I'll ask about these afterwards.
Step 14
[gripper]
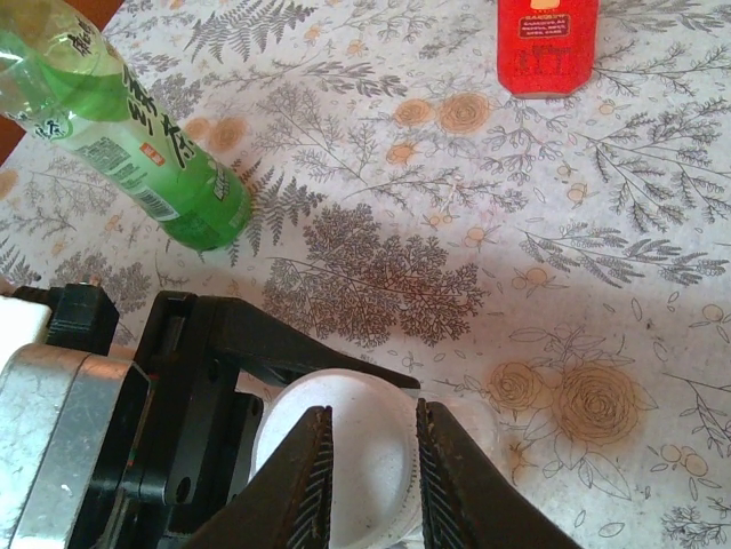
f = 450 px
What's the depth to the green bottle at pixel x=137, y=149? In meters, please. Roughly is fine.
As far as I can tell, the green bottle at pixel x=137, y=149 is 0.26 meters from the camera.
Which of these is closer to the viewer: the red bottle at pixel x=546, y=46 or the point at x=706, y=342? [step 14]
Between the red bottle at pixel x=546, y=46 and the point at x=706, y=342, the lens is nearest to the point at x=706, y=342.
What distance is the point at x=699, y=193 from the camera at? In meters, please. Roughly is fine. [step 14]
The z-distance from the camera to the point at x=699, y=193 is 0.26 meters.
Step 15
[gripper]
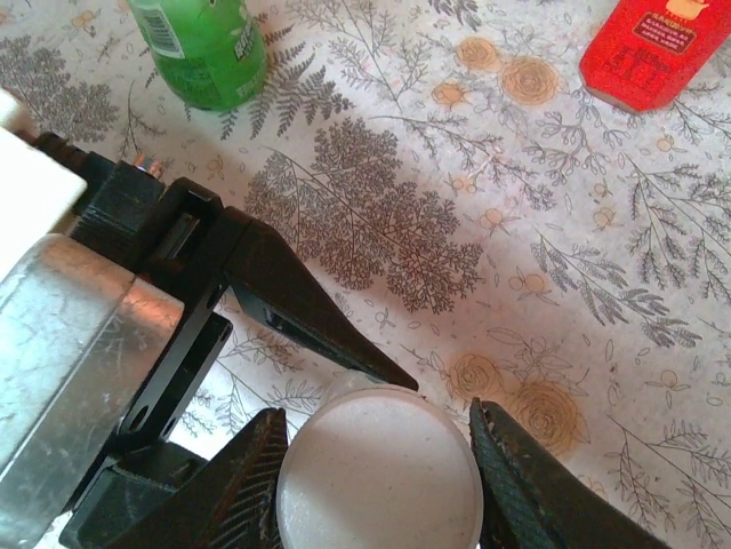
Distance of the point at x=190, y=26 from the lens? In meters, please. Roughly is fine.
The depth of the point at x=190, y=26 is 0.23 meters.
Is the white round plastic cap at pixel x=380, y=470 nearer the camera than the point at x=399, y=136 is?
yes
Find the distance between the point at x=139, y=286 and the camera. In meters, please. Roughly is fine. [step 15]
The z-distance from the camera to the point at x=139, y=286 is 0.07 meters.
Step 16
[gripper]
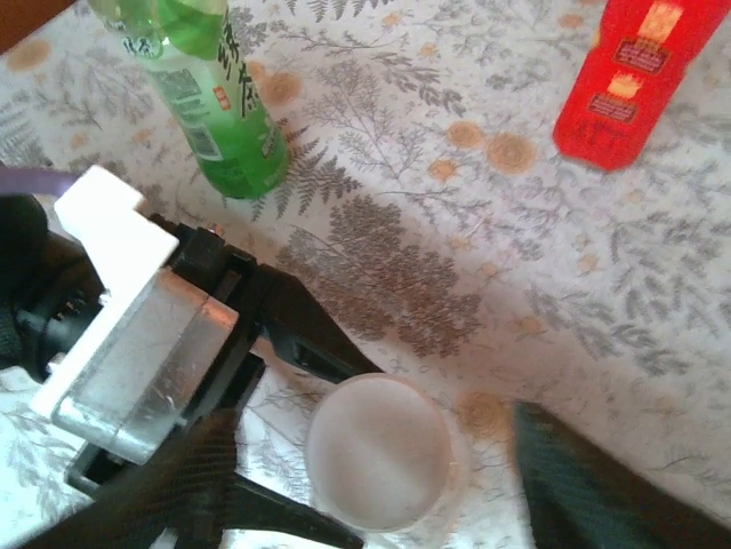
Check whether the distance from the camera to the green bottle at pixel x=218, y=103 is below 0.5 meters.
yes
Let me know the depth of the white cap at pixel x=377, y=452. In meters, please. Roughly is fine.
Along the camera's viewing axis, the white cap at pixel x=377, y=452 is 0.11 meters out.
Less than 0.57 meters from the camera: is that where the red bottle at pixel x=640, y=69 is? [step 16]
yes
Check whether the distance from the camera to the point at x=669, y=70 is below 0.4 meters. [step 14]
yes
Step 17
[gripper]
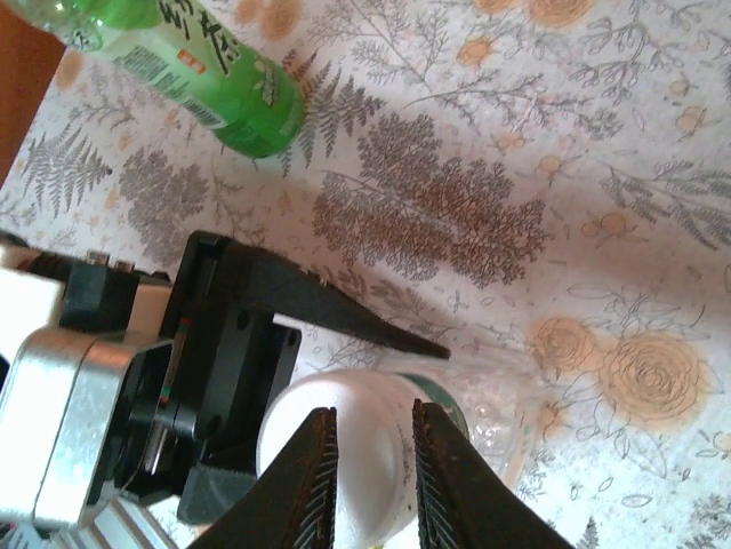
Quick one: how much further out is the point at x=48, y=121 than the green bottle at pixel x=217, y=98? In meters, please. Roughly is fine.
Compared with the green bottle at pixel x=217, y=98, the point at x=48, y=121 is farther from the lens by 0.22 meters.
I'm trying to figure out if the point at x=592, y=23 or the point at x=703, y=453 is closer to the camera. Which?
The nearer to the camera, of the point at x=592, y=23 and the point at x=703, y=453, is the point at x=703, y=453.
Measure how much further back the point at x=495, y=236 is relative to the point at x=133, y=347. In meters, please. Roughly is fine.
Seen from the camera, the point at x=495, y=236 lies further off than the point at x=133, y=347 by about 0.15 meters.
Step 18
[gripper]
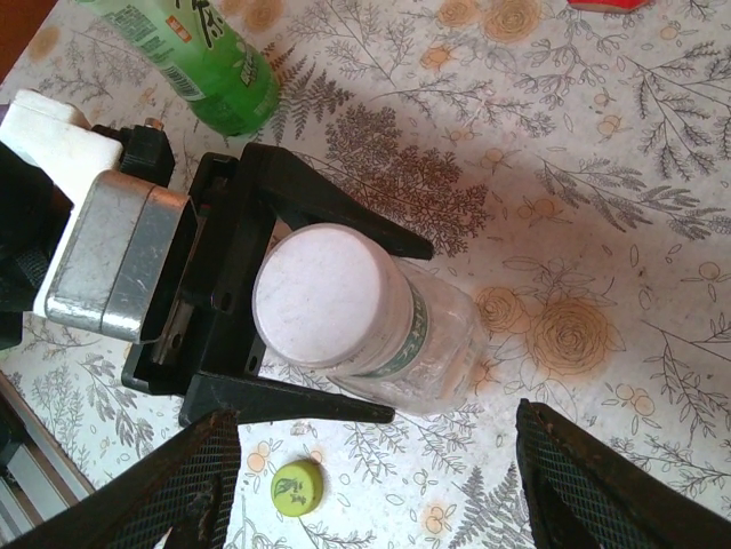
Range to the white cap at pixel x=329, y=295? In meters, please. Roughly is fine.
In this image, the depth of the white cap at pixel x=329, y=295 is roughly 0.11 meters.
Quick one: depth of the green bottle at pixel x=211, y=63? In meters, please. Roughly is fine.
The green bottle at pixel x=211, y=63 appears at a camera distance of 0.29 meters.
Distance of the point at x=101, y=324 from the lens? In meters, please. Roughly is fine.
The point at x=101, y=324 lies at roughly 0.11 meters from the camera.
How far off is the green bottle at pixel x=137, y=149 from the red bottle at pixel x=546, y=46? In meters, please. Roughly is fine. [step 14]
From the red bottle at pixel x=546, y=46 to the green bottle at pixel x=137, y=149 it is 0.26 meters.
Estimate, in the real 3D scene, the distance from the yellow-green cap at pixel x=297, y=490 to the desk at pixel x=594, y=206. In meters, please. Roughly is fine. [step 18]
The distance separating the yellow-green cap at pixel x=297, y=490 and the desk at pixel x=594, y=206 is roughly 0.24 meters.
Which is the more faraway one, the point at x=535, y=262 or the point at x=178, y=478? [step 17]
Of the point at x=535, y=262 and the point at x=178, y=478, the one with the larger depth is the point at x=535, y=262.
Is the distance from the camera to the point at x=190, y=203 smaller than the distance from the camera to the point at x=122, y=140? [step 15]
yes
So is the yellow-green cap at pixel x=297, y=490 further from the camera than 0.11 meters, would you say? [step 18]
yes
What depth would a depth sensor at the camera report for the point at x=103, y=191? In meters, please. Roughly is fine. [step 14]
The image puts the point at x=103, y=191 at a depth of 0.43 meters.
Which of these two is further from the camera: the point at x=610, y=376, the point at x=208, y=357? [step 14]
Of the point at x=610, y=376 and the point at x=208, y=357, the one farther from the camera is the point at x=610, y=376.
